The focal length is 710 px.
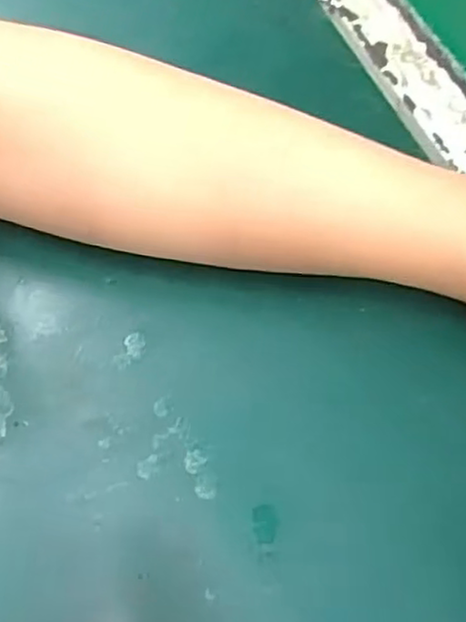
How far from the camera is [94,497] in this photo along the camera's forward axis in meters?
0.271

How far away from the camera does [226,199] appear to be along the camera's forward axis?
288mm

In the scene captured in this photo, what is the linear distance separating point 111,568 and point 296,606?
67mm

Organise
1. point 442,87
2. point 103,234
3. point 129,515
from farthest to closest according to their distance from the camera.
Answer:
point 442,87
point 103,234
point 129,515

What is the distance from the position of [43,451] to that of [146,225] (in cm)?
9.9

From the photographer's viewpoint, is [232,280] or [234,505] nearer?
[234,505]

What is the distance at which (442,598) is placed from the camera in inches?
10.47

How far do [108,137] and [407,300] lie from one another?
0.472 ft

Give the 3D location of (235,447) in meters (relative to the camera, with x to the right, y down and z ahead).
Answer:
(0.000, 0.053, 0.284)

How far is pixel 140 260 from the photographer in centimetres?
30.7

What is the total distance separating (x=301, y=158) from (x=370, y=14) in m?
0.180

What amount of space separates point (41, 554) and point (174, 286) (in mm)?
116

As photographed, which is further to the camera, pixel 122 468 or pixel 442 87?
pixel 442 87

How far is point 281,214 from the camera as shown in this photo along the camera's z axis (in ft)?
0.948

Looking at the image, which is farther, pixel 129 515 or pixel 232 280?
pixel 232 280

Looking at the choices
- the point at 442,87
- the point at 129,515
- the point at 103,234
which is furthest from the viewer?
the point at 442,87

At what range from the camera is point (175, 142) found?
0.284 meters

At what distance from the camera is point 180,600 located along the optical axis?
260 mm

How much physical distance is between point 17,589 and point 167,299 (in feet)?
0.403

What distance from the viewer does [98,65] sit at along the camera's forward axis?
0.283 meters

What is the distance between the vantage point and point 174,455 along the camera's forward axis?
0.281 meters

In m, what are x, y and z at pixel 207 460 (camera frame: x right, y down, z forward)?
(-0.010, 0.057, 0.281)

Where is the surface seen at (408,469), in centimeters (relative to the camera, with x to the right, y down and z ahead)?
(6.7, 6.0, 28.4)
